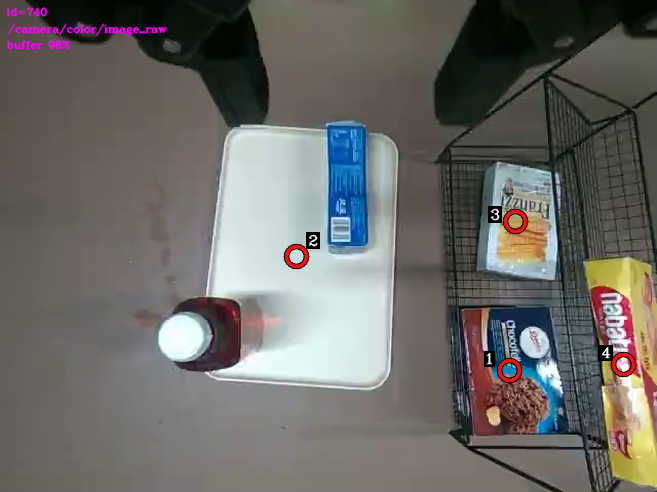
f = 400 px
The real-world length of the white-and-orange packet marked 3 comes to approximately 16 cm.
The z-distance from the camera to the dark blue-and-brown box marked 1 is 50 cm.
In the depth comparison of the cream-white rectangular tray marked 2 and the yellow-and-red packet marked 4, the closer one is the yellow-and-red packet.
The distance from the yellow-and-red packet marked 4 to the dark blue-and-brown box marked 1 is 16 cm.
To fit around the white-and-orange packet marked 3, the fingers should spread 10 cm.
